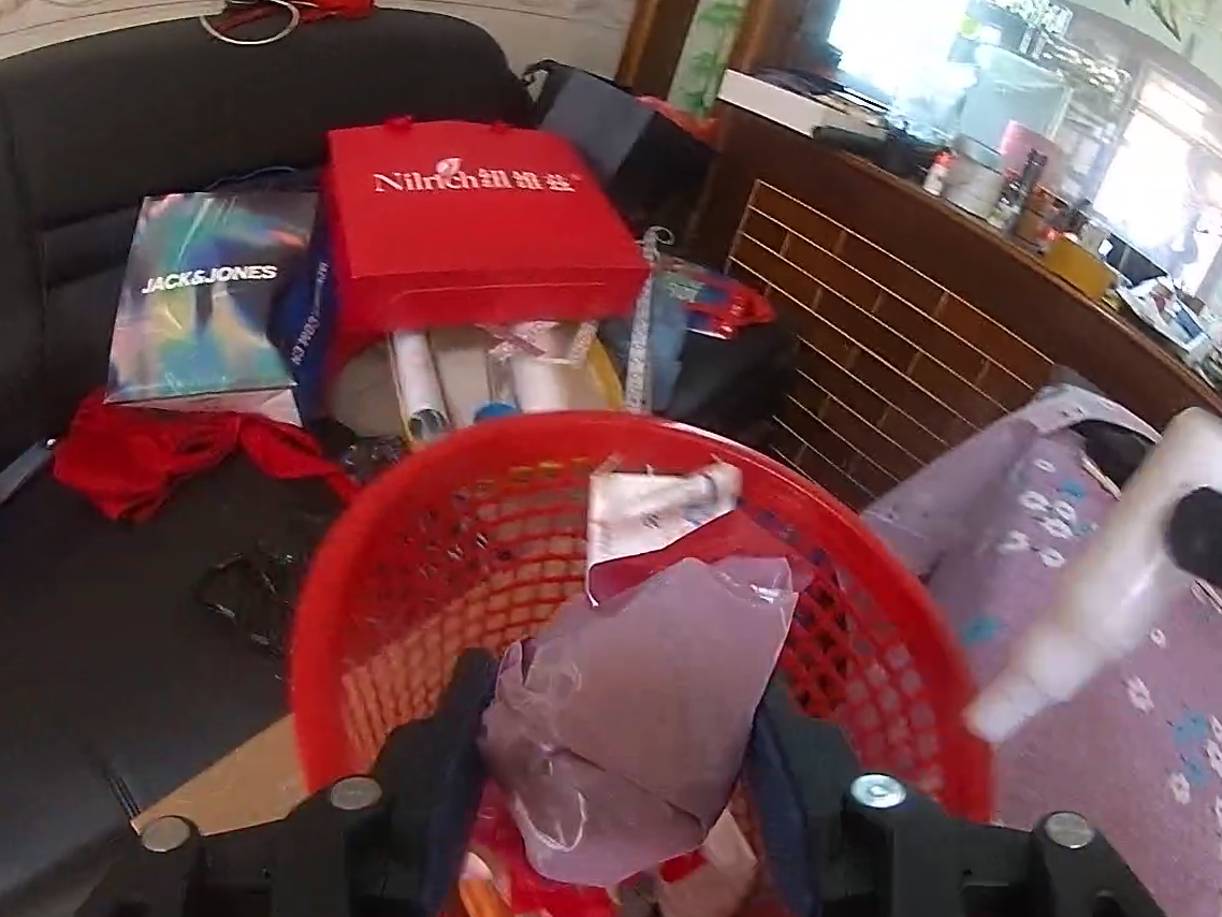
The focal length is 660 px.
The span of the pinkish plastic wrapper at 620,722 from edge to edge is 40 millimetres.
